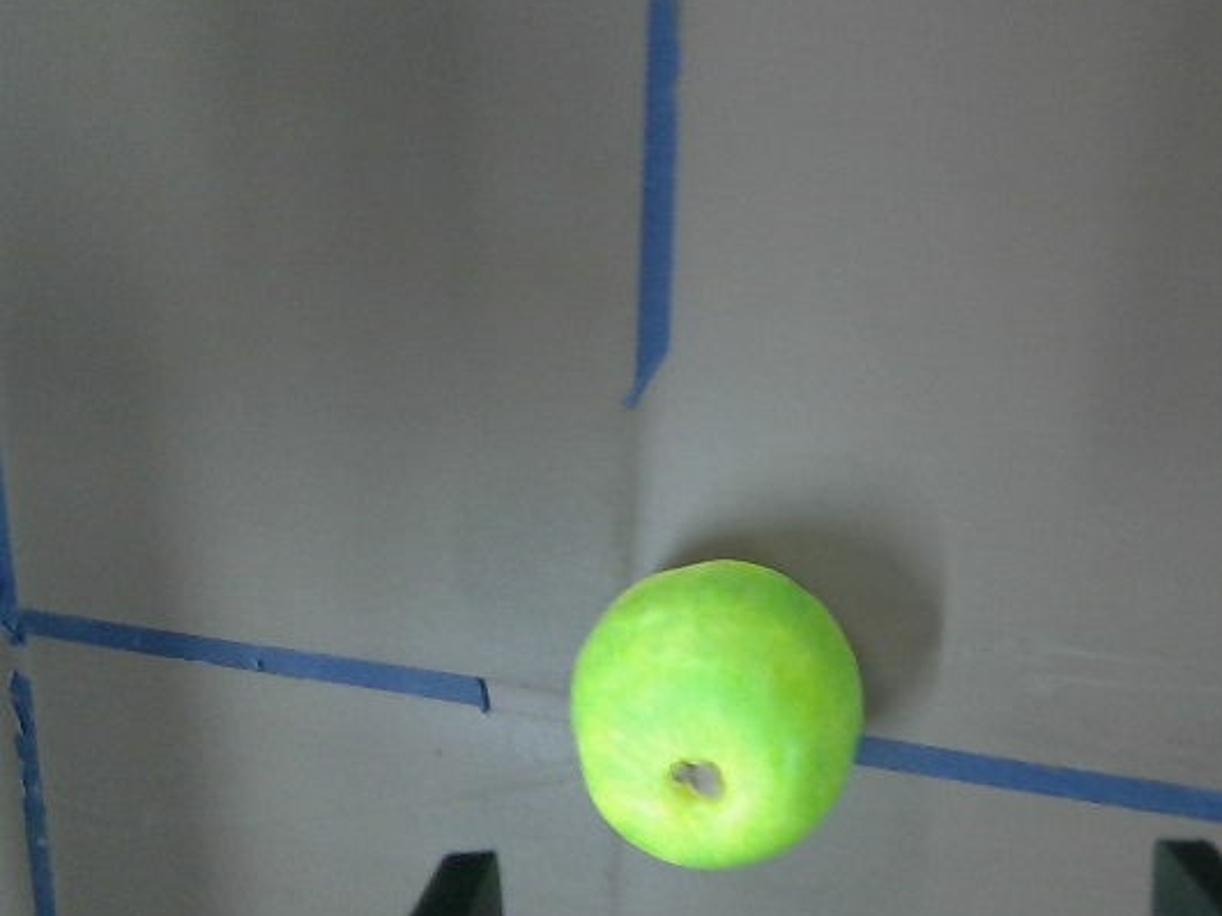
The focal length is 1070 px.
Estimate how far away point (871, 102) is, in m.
0.282
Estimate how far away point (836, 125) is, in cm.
28.5
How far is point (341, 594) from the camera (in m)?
0.356
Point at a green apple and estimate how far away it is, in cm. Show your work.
Location: (719, 698)
Edge pixels: (685, 566), (751, 860)
Size in the image = √((751 − 685)² + (860 − 566)²) = 301 px
Actual size ≈ 8.0 cm
Distance from the camera = focal length × actual size / size in the image = 1070 × 8.0 / 301 = 28.4 cm
